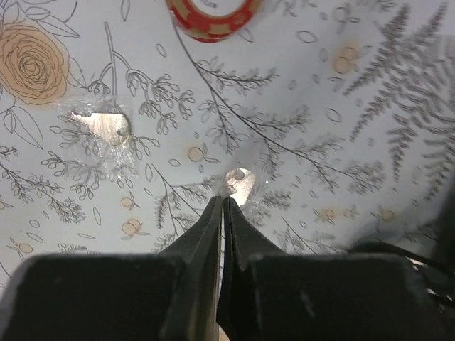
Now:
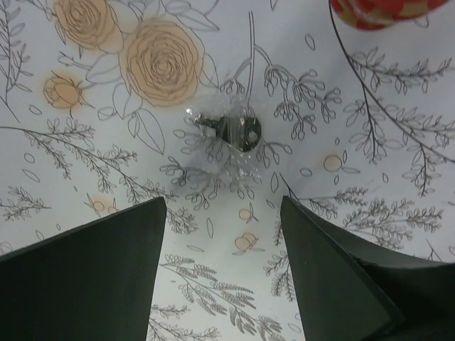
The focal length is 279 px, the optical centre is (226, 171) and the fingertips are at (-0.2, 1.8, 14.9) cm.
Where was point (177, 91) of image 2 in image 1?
[48, 90]
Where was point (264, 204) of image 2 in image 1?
[142, 192]
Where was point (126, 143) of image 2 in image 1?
[4, 138]
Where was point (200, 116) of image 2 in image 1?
[72, 113]
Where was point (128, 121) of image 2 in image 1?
[3, 118]
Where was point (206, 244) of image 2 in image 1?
[96, 231]
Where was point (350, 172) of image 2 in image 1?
[211, 161]
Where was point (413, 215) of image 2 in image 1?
[268, 197]
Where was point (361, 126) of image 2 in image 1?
[214, 122]
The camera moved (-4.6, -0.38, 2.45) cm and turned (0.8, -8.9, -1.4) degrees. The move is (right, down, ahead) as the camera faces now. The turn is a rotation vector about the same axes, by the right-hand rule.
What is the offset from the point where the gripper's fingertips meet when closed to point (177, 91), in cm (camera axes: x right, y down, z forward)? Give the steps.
Same point in image 1: (48, 90)
Lens distortion: small
Corrected for the turn = (48, 90) rotated by (-0.8, 8.9, 1.4) degrees = (106, 97)
Shift in x = 106 - 177 = -71 px
Pixels from centre = 106 - 226 = -120 px
Depth = (focal length × move right - pixels from centre × move ahead) / shift = (279 × (-4.6) - (-120) × 2.45) / (-71) = (-1283.4 - (-294)) / (-71) = -989.4 / (-71) = 13.9 cm
Right of the camera = (x - centre x) × depth / focal length = (177 - 226) × 13.9 / 279 = -2.4 cm
Down from the camera = (y - centre y) × depth / focal length = (91 - 171) × 13.9 / 279 = -4.0 cm
Offset = (right, down, depth) - fingertips = (-2.4, -4.0, 13.9) - (-0.2, 1.8, 14.9) = (-2.2, -5.8, -1.0) cm
Between the fingers? no
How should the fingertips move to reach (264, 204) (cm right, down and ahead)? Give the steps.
Same point in image 1: (142, 192)
Lens distortion: small
Corrected for the turn = (142, 192) rotated by (-0.8, 8.9, 1.4) degrees = (187, 194)
Shift in x = 187 - 264 = -77 px
Pixels from centre = 187 - 226 = -39 px
Depth = (focal length × move right - pixels from centre × move ahead) / shift = (279 × (-4.6) - (-39) × 2.45) / (-77) = (-1283.4 - (-95.55)) / (-77) = -1187.85 / (-77) = 15.4 cm
Right of the camera = (x - centre x) × depth / focal length = (264 - 226) × 15.4 / 279 = 2.1 cm
Down from the camera = (y - centre y) × depth / focal length = (204 - 171) × 15.4 / 279 = 1.8 cm
Offset = (right, down, depth) - fingertips = (2.1, 1.8, 15.4) - (-0.2, 1.8, 14.9) = (2.3, 0.0, 0.5) cm
Between the fingers? maybe
